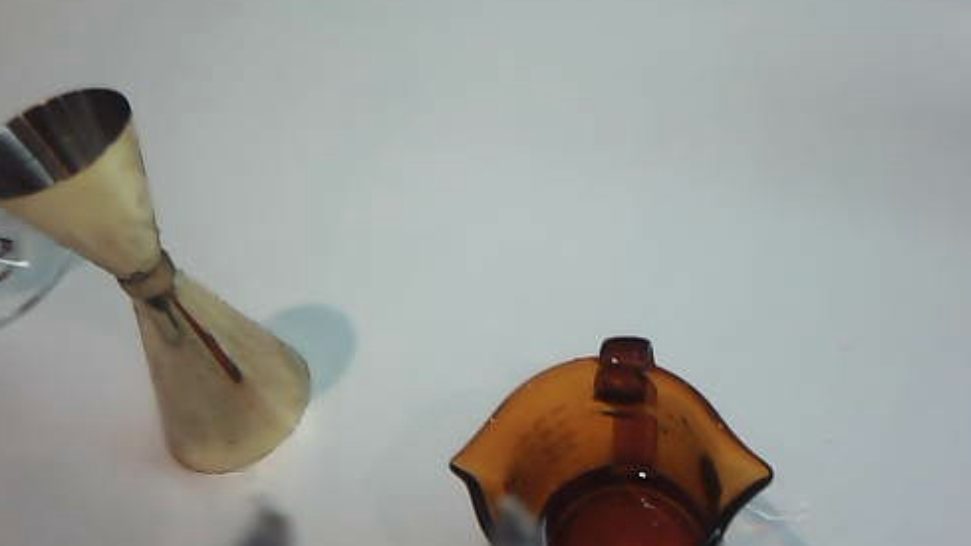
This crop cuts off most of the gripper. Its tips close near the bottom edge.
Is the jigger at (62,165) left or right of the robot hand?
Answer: Left
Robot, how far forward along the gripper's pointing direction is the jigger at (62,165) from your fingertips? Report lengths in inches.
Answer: 5.7 inches
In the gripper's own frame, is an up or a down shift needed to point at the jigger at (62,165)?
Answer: Down
